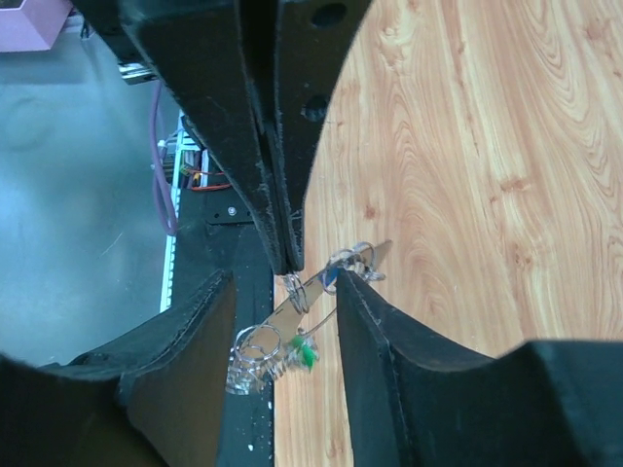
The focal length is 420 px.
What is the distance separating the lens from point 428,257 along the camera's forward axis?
474 mm

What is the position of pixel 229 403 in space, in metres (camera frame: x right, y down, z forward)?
(-0.086, 0.177, 0.431)

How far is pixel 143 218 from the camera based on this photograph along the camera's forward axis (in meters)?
0.514

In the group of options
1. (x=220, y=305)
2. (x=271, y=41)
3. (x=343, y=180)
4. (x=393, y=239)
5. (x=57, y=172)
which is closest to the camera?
(x=271, y=41)

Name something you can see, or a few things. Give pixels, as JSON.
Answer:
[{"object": "green tag", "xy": [304, 351]}]

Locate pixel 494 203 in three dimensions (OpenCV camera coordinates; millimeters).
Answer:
(209, -34, 491)

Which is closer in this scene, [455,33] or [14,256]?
[14,256]

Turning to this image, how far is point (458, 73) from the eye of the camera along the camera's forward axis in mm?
559

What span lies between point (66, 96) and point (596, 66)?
0.728 meters

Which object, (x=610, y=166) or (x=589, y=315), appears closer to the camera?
(x=589, y=315)

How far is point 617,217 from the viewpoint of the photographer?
1.560 feet

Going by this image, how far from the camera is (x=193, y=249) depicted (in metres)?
0.493

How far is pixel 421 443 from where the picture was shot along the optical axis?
0.062m

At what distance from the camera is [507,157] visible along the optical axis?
0.511 meters

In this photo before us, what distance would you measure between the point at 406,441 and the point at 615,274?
0.491 meters

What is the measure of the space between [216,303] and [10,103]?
688 mm

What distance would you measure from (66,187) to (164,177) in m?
0.139

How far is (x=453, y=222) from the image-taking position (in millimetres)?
487
